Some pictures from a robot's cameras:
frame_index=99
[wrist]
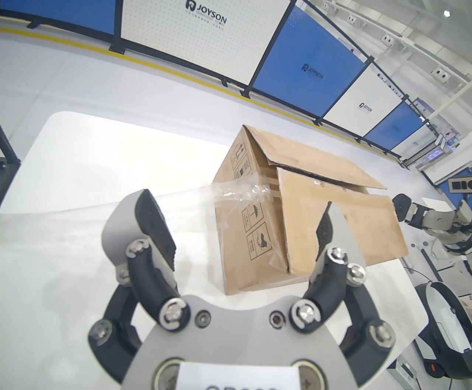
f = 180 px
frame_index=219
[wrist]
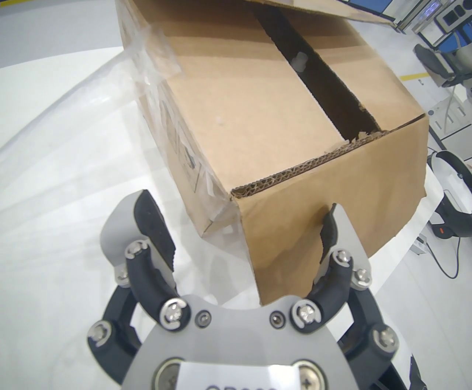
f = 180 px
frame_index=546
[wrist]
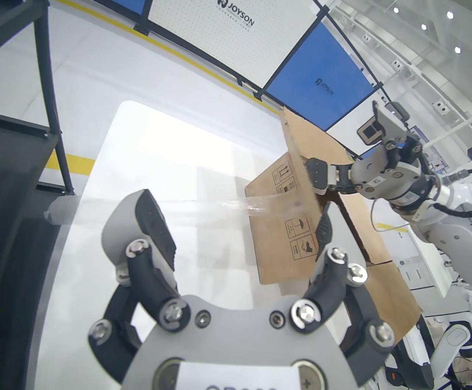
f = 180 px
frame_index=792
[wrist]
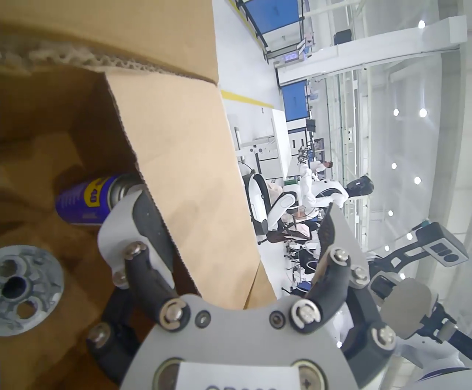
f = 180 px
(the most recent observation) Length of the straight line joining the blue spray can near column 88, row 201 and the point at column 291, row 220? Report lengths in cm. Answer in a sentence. Measured point to point, the blue spray can near column 88, row 201 and the point at column 291, row 220 are 258 centimetres apart.
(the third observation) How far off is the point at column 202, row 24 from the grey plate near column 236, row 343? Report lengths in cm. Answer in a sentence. The real-world distance between the grey plate near column 236, row 343 and the point at column 202, row 24 is approximately 243 centimetres.
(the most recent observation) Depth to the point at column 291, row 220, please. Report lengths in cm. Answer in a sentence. The distance between the lens and the point at column 291, row 220 is 255 centimetres.
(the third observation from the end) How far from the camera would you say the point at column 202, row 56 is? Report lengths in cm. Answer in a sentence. The range from the camera to the point at column 202, row 56 is 12 centimetres.
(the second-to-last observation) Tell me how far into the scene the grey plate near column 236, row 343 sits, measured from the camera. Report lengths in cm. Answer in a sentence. The camera's distance to the grey plate near column 236, row 343 comes out to 5 centimetres.
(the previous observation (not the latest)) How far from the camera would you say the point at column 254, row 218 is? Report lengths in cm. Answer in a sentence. Seen from the camera, the point at column 254, row 218 lies at a depth of 41 centimetres.
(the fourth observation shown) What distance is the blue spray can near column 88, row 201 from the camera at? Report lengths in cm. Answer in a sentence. By my estimate, the blue spray can near column 88, row 201 is 14 centimetres from the camera.
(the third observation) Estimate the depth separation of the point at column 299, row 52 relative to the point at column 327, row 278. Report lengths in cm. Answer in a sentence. The point at column 299, row 52 sits deeper in the scene than the point at column 327, row 278, by 190 centimetres.
